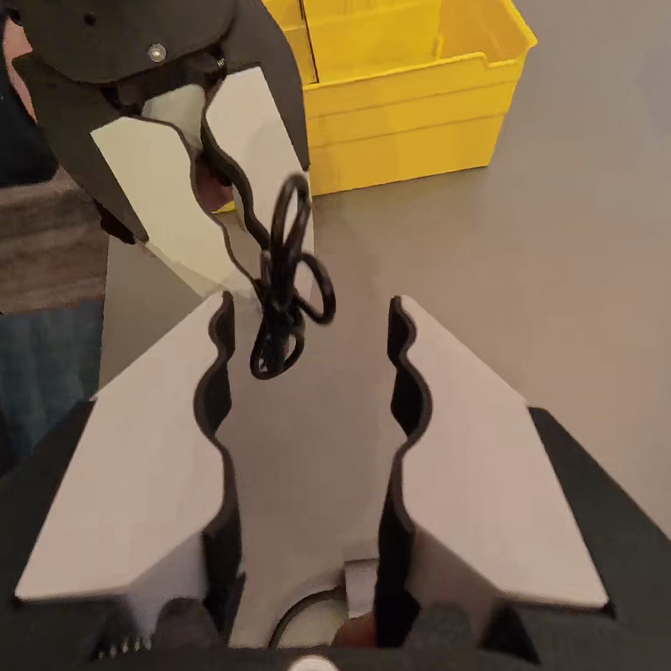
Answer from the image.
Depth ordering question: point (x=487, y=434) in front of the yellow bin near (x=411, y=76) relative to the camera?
yes
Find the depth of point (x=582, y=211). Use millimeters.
It's about 390 mm away.
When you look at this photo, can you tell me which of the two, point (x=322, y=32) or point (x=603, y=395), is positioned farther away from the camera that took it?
Point (x=322, y=32) is farther.
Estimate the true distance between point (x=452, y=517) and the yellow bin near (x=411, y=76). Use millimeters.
Close to 337 mm.
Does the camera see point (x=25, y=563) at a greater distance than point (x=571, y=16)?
no
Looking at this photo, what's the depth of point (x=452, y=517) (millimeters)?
72 mm or so.
